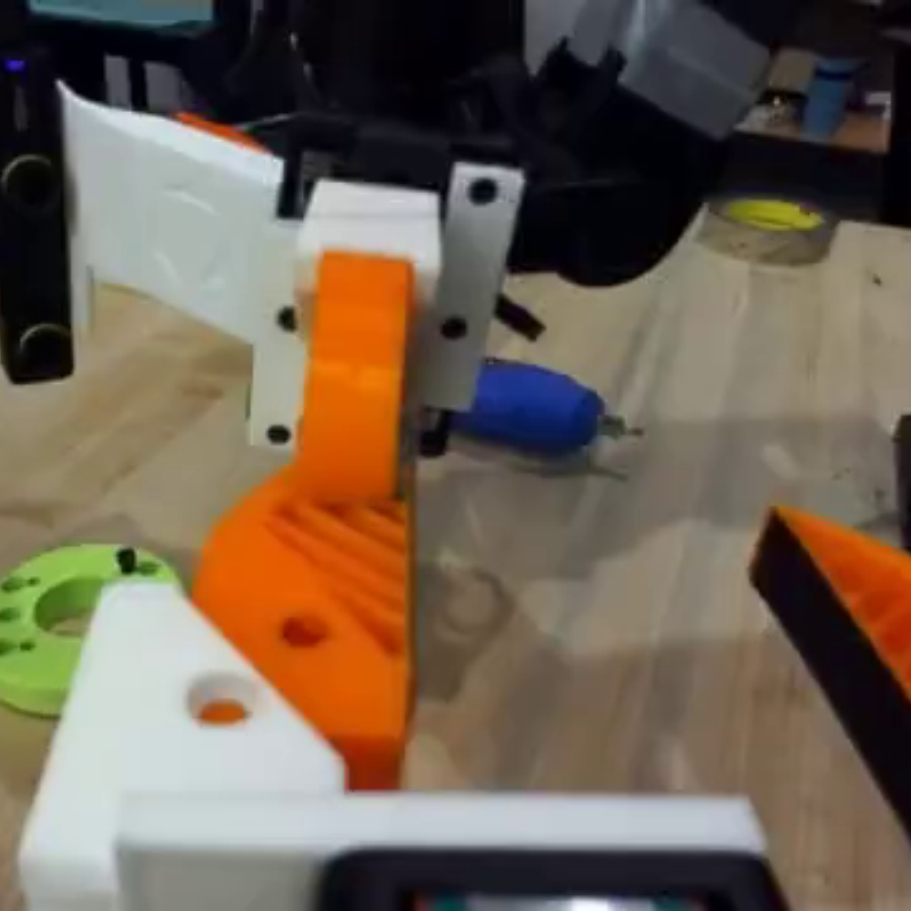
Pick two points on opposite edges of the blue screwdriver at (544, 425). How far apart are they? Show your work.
Real size ≈ 4.6 cm
Edges: (537, 454), (558, 374)
Size in pixels = √((558 - 537)² + (454 - 374)²) = 83 px
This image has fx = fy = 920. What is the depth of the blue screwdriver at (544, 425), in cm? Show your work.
Depth = focal length × real size / size in pixels = 920 × 4.6 / 83 = 51.0 cm
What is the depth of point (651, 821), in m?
0.10
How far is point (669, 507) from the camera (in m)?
0.48
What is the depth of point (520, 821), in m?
0.10
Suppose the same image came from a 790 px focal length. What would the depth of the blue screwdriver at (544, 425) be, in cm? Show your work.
Depth = focal length × real size / size in pixels = 790 × 4.6 / 83 = 43.8 cm
